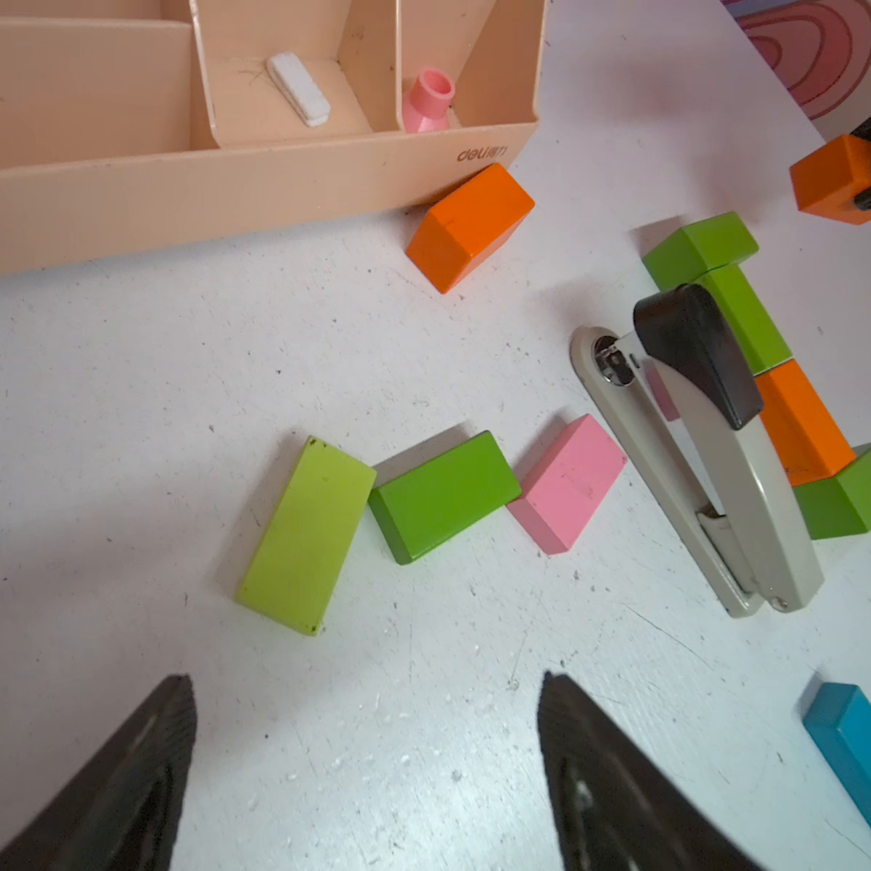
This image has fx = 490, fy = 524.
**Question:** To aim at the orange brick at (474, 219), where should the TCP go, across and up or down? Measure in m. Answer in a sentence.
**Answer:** You point straight at the orange brick at (474, 219) after moving 0.052 m right and 0.067 m up.

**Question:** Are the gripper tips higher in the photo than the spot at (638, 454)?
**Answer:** No.

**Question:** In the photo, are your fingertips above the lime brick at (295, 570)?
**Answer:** No.

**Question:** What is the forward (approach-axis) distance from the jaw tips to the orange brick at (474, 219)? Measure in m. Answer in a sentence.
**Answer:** The remaining forward travel before the fingers are even with the orange brick at (474, 219) is 0.182 m.

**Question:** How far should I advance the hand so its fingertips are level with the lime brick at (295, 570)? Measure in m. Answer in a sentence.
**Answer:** The forward offset of the lime brick at (295, 570) from the gripper's fingertips along the tool axis is 0.065 m.

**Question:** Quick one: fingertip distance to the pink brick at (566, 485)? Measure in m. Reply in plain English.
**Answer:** Distance from the fingertips to the pink brick at (566, 485): 0.149 m.

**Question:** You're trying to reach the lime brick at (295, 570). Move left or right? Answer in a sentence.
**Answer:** Measured against the claw, the lime brick at (295, 570) lies left.

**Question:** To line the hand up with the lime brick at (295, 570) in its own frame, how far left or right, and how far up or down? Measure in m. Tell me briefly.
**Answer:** Go 0.023 m left and 0.026 m down.

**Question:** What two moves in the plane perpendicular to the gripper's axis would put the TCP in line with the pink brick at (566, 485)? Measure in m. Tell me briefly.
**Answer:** Shift 0.088 m right and 0.028 m down.

